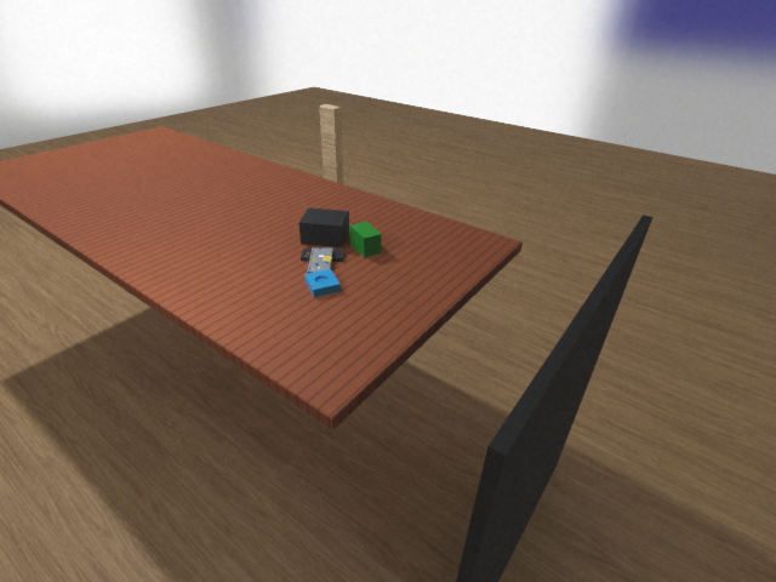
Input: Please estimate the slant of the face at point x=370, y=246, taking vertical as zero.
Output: around 0 degrees
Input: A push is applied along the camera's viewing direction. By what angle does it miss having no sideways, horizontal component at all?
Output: around 55 degrees
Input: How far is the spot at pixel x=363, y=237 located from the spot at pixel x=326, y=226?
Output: around 10.3 cm
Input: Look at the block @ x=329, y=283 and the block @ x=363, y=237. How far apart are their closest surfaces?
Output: around 11.2 cm
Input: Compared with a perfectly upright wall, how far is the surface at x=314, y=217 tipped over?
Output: around 89 degrees
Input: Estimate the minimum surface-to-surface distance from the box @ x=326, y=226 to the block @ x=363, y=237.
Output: around 1.6 cm
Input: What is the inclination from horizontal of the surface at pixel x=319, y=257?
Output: around 10 degrees
